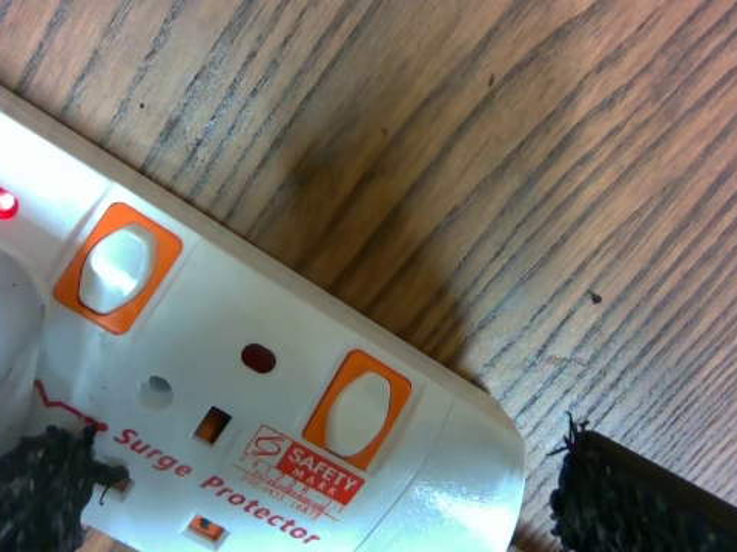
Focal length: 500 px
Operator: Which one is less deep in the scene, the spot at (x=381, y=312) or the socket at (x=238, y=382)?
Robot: socket at (x=238, y=382)
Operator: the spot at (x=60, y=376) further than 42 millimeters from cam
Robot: Yes.
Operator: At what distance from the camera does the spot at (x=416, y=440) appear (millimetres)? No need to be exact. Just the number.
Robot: 105
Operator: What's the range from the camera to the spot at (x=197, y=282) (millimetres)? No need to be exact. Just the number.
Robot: 95
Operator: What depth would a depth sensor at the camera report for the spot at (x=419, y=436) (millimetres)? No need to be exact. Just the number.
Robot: 105
